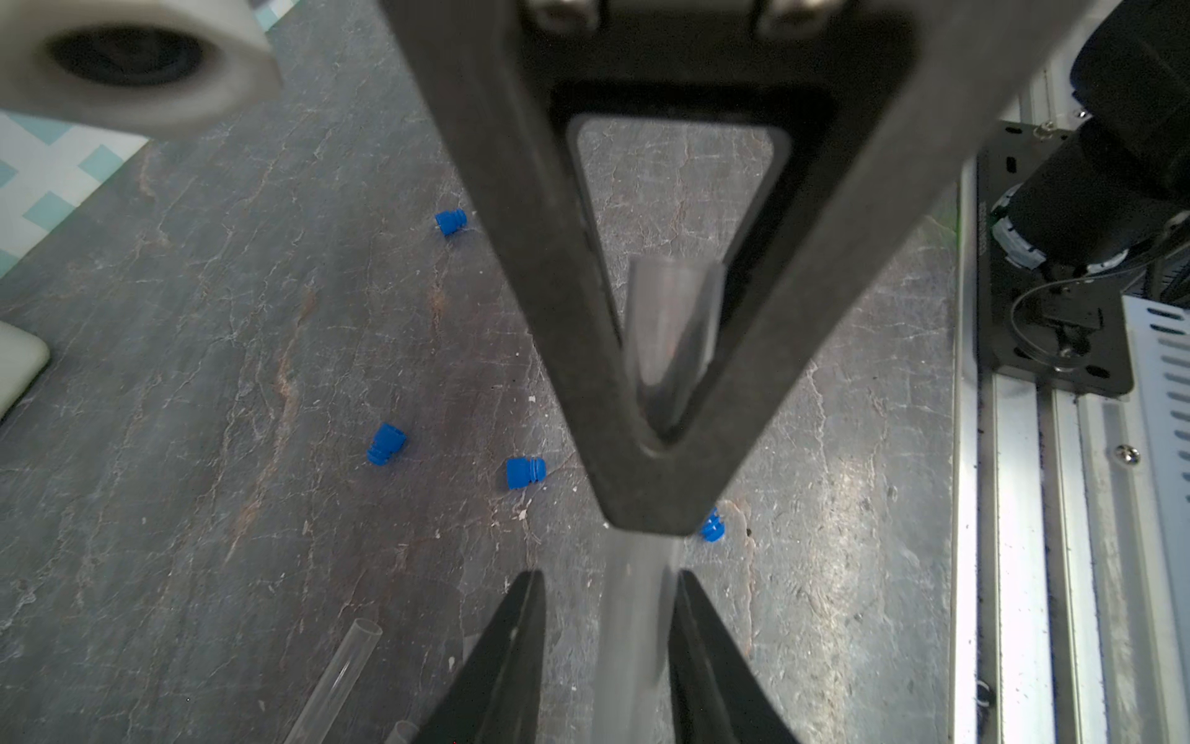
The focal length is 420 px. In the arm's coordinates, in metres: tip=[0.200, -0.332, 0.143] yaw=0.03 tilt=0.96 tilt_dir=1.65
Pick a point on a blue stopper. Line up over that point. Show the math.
Blue stopper: at (390, 438)
Spot straight below the gripper: (602, 596)
Offset right in the picture ≈ -0.134 m
Offset up in the picture ≈ 0.078 m
Picture right, in the arm's axes = (cos(yaw), sin(yaw)) = (cos(0.03), sin(0.03)) = (1.000, 0.030)
Picture up, in the arm's axes = (-sin(yaw), cos(yaw)) = (-0.030, 1.000)
Move = offset right × picture right + offset up × picture up = -0.134 × (1.000, 0.030) + 0.078 × (-0.030, 1.000) = (-0.136, 0.074) m
New position = tip + move = (0.200, -0.332) + (-0.136, 0.074) = (0.064, -0.258) m
Length of the move = √((-0.136)² + 0.074²) = 0.155 m
Lined up already (within 0.02 m)? 0.155 ≥ 0.02, so no
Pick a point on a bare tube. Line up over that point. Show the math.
Bare tube: at (349, 659)
Spot straight below the gripper: (602, 596)
Offset right in the picture ≈ -0.138 m
Offset up in the picture ≈ -0.026 m
Picture right, in the arm's axes = (cos(yaw), sin(yaw)) = (cos(0.03), sin(0.03)) = (1.000, 0.030)
Picture up, in the arm's axes = (-sin(yaw), cos(yaw)) = (-0.030, 1.000)
Move = offset right × picture right + offset up × picture up = -0.138 × (1.000, 0.030) + (-0.026) × (-0.030, 1.000) = (-0.137, -0.030) m
New position = tip + move = (0.200, -0.332) + (-0.137, -0.030) = (0.063, -0.362) m
Length of the move = √((-0.137)² + (-0.030)²) = 0.140 m
Lined up already (within 0.02 m)? 0.140 ≥ 0.02, so no
